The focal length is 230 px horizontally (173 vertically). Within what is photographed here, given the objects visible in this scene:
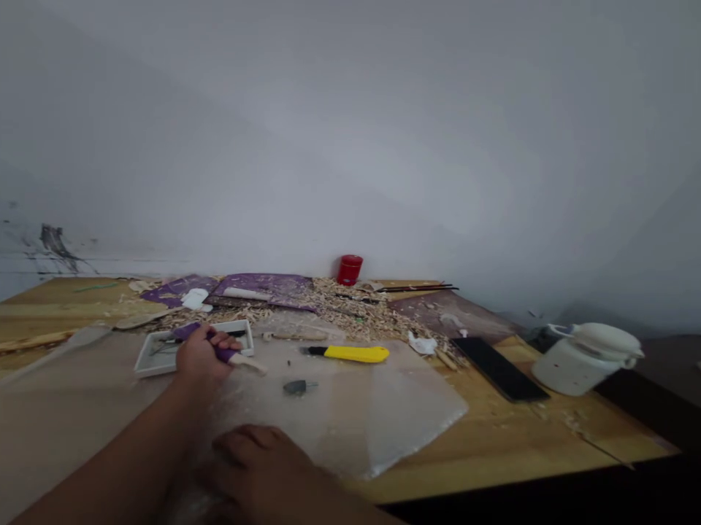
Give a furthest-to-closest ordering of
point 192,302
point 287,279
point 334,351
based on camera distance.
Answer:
point 287,279 → point 192,302 → point 334,351

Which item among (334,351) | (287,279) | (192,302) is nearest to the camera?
(334,351)

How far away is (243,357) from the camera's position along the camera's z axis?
31.1 cm

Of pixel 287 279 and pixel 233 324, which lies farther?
pixel 287 279

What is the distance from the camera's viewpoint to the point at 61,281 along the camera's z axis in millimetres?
540

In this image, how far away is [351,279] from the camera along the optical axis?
2.453 ft

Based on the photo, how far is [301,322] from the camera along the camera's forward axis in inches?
20.65

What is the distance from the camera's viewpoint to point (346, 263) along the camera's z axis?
28.50 inches

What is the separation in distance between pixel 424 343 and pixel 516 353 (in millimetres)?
206

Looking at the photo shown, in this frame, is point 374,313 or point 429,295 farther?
point 429,295

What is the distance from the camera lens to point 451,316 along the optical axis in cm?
66.4

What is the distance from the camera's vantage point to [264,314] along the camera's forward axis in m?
0.513

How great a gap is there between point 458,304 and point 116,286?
997 mm

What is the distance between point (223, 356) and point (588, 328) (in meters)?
0.583

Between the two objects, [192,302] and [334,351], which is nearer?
[334,351]

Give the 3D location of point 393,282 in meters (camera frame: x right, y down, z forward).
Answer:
(0.146, 0.094, 0.842)

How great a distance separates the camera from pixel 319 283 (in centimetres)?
73.0

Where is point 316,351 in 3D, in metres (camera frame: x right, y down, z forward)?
(-0.069, 0.234, 0.449)

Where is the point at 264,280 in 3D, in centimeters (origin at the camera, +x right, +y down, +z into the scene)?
(-26.5, 7.5, 67.5)

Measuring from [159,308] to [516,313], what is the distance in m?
1.492

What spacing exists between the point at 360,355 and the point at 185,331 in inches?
12.40

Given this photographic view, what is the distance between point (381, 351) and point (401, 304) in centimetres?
24.6

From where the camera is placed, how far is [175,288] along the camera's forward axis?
561 millimetres
